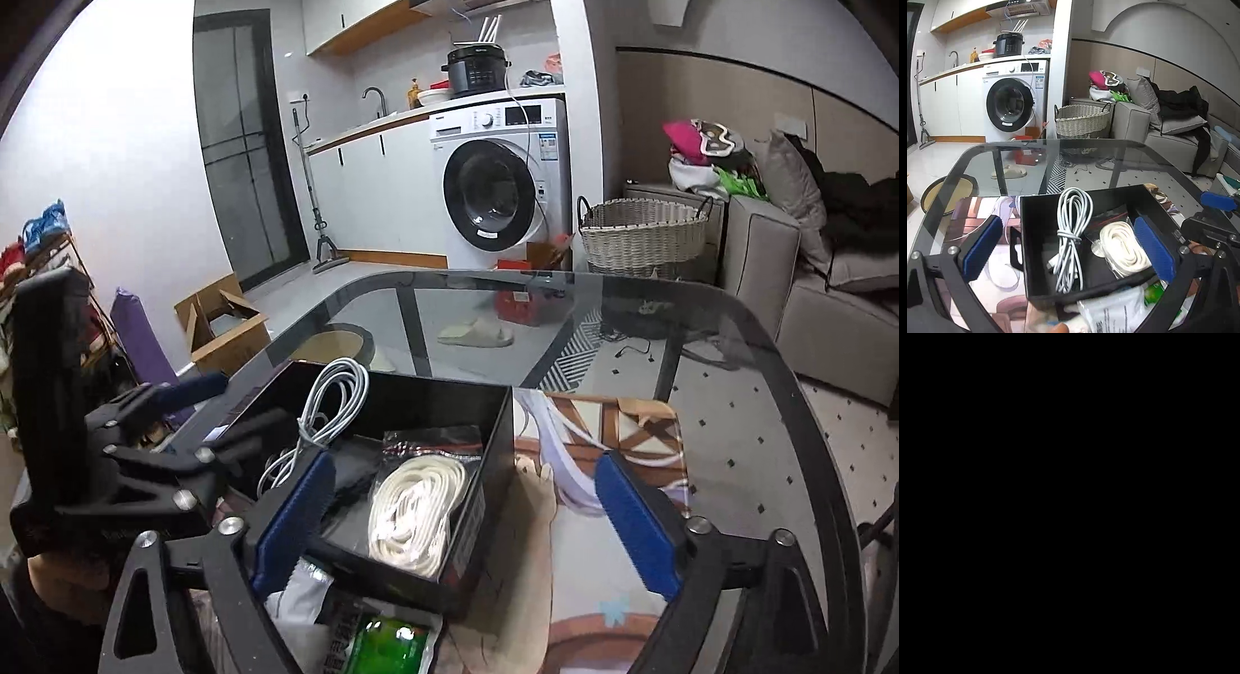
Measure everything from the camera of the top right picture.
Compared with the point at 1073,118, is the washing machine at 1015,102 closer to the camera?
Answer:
Nope
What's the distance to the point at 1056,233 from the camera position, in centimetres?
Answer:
21.1 centimetres, roughly.
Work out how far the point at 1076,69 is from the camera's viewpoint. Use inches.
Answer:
I'd say 61.3 inches.
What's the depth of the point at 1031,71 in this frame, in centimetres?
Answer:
109.6 centimetres from the camera.
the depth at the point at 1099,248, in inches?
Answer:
Approximately 7.7 inches.
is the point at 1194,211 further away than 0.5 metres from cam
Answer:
Nope
